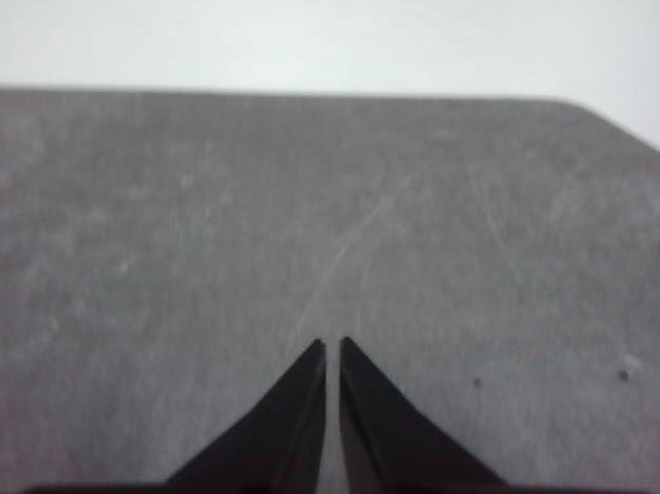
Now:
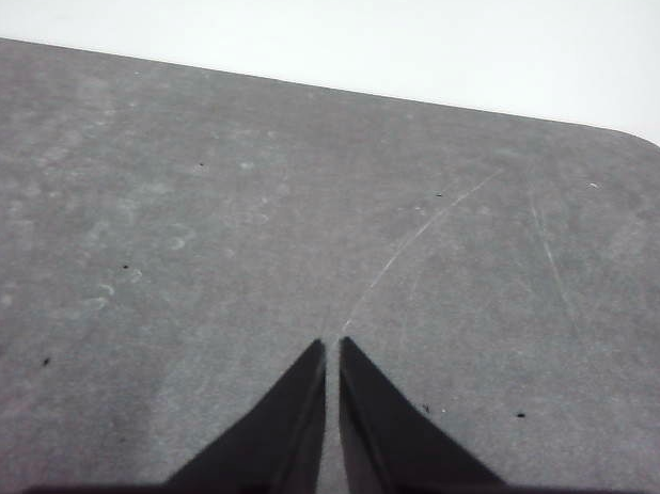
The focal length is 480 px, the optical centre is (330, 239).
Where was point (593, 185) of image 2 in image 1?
[529, 154]
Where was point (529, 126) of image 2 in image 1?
[464, 106]
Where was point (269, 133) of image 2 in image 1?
[208, 146]
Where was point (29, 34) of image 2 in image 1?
out of view
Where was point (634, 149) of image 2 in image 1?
[566, 115]
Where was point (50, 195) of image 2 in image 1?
out of view
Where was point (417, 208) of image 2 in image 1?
[362, 199]
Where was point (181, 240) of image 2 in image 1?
[124, 265]
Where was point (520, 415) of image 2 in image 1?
[477, 382]
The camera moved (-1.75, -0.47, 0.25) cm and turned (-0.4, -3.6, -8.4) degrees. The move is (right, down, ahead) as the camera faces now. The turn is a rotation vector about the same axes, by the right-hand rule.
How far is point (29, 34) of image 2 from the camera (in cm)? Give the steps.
Match in image 1: out of view, so can't triangulate
Estimated depth ≈ 64.8 cm
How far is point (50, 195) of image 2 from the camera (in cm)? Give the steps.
Match in image 1: out of view, so can't triangulate
Estimated depth ≈ 36.8 cm
